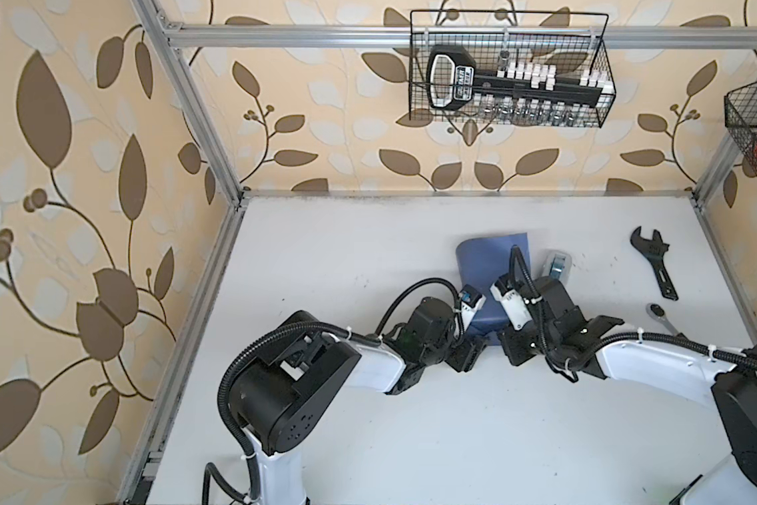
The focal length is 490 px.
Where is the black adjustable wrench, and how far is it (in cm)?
(654, 248), 110.7 cm
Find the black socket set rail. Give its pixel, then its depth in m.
(454, 79), 0.851 m
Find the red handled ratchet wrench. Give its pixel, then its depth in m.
(653, 309), 1.004 m
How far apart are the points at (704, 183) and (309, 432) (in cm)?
110.6
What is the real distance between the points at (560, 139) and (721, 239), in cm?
47.3
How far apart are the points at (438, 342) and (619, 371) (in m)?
0.28
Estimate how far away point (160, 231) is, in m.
0.97
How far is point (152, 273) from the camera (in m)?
0.94
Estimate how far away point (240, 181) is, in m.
1.26
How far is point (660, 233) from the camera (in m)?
1.14
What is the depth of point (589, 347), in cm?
64.4
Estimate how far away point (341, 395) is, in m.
0.54
